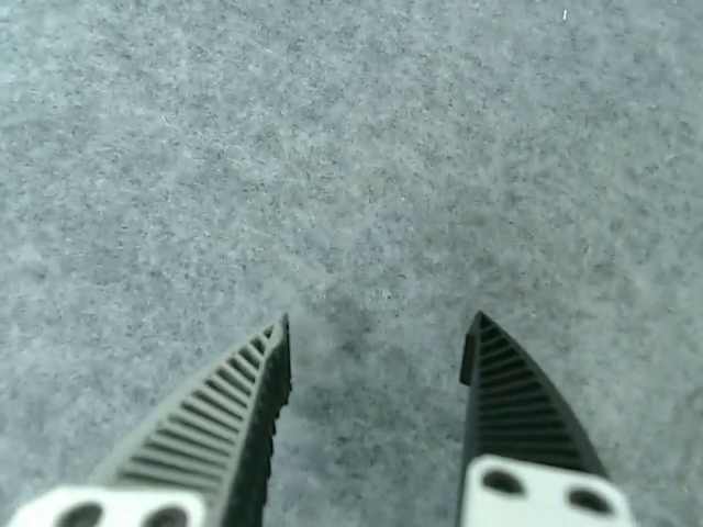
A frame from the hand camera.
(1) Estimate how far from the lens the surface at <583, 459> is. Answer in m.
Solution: 0.081 m
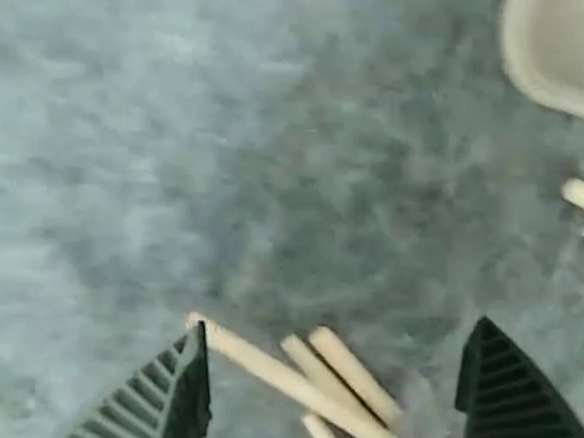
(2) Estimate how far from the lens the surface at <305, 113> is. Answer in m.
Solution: 0.144 m
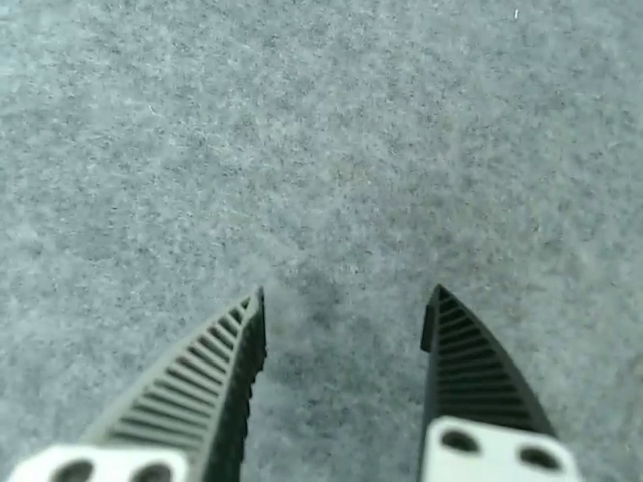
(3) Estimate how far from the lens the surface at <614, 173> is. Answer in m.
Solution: 0.201 m
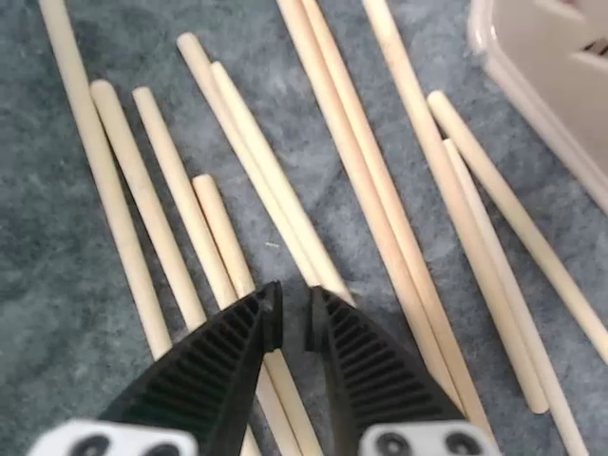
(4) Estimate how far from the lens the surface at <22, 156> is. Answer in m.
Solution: 0.117 m
